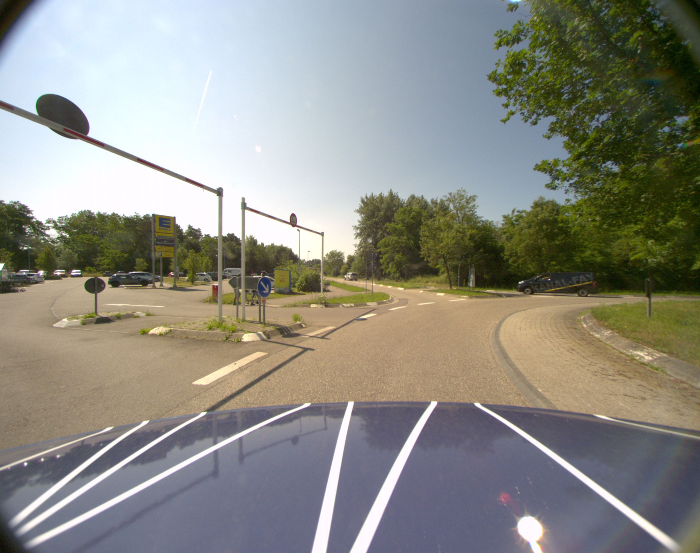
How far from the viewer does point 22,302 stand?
16.4 metres

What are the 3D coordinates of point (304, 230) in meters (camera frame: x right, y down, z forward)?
(-2.20, -2.29, 11.54)

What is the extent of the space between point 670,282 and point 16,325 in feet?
144

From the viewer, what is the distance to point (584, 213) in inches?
216

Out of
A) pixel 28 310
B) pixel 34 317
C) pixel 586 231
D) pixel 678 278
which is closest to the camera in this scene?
pixel 586 231

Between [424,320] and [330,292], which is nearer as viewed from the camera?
[424,320]

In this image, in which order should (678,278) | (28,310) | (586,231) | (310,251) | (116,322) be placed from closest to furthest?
1. (586,231)
2. (116,322)
3. (28,310)
4. (678,278)
5. (310,251)

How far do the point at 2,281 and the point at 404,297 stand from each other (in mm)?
35683

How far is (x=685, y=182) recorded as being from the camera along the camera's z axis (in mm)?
3411

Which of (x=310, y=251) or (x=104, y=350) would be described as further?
(x=310, y=251)

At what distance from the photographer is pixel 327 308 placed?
12.7 m

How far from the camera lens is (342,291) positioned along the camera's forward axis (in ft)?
87.1

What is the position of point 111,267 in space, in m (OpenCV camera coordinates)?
(-70.36, -3.35, 72.09)

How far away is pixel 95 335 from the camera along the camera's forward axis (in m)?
7.31

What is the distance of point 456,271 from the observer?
35.4 m

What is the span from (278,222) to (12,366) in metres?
7.20

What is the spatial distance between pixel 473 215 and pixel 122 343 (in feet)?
107

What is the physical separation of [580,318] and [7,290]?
42.0m

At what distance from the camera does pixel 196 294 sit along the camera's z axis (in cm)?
2134

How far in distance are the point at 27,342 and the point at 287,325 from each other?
22.2 ft

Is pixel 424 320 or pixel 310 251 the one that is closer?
pixel 424 320

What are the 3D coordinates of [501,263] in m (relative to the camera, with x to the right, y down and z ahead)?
(17.72, -1.81, 28.96)

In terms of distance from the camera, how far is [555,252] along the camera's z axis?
72.9 ft
